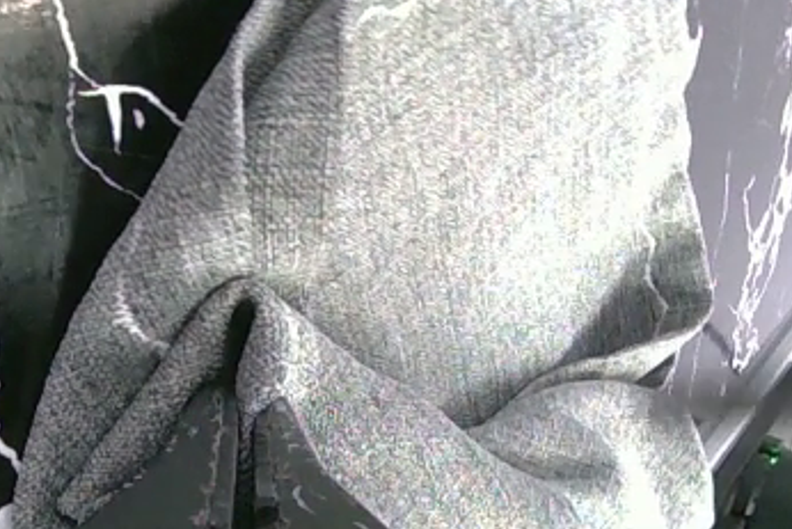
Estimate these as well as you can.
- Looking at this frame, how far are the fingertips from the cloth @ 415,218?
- 2.7 in
